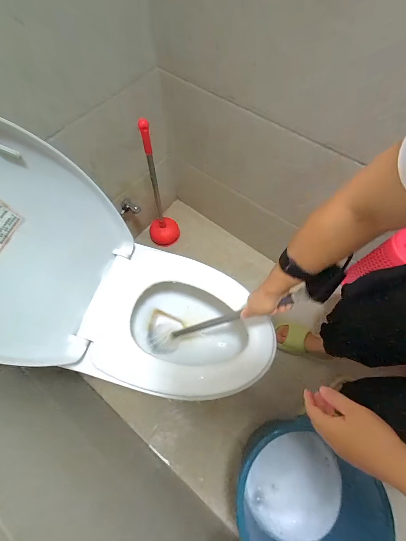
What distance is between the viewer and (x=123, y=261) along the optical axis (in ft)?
2.08

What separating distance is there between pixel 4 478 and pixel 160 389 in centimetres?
27.0

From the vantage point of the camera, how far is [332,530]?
67.4cm

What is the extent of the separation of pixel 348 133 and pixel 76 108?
671 millimetres

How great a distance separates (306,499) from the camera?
0.71 metres

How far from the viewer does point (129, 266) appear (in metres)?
0.63

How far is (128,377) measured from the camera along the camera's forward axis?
53.2 centimetres

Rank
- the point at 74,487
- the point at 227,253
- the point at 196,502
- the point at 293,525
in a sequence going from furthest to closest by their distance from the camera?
the point at 227,253 → the point at 196,502 → the point at 293,525 → the point at 74,487

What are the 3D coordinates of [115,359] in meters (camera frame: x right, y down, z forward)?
(-0.202, 0.206, 0.546)

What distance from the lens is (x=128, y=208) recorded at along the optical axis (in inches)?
35.20

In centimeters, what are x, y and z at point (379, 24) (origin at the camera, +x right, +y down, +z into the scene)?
(27.1, -37.9, 36.5)

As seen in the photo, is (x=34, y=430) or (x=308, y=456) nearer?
(x=34, y=430)

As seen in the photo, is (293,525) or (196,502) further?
(196,502)

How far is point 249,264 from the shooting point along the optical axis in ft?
3.45

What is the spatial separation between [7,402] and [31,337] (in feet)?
0.52

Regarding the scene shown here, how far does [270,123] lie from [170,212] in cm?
64.9

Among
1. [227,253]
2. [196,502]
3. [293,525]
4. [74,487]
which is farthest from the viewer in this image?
[227,253]

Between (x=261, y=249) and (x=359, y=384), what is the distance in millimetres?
600

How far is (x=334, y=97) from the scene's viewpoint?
492 mm

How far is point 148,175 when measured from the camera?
903mm

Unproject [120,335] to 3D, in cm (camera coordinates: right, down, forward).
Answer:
(-20.1, 15.9, 57.5)

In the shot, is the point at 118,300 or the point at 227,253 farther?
the point at 227,253

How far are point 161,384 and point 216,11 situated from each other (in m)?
0.83
